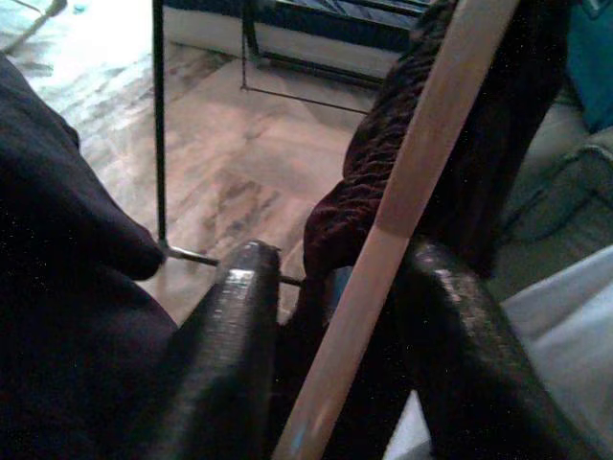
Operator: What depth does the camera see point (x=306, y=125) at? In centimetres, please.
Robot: ~110.6 centimetres
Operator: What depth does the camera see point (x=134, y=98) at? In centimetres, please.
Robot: ~109.7 centimetres
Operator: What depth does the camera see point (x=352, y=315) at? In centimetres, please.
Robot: ~8.5 centimetres
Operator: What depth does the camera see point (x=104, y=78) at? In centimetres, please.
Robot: ~112.8 centimetres
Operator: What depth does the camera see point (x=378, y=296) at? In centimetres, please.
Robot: ~8.3 centimetres
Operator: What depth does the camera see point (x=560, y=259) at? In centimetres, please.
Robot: ~53.7 centimetres
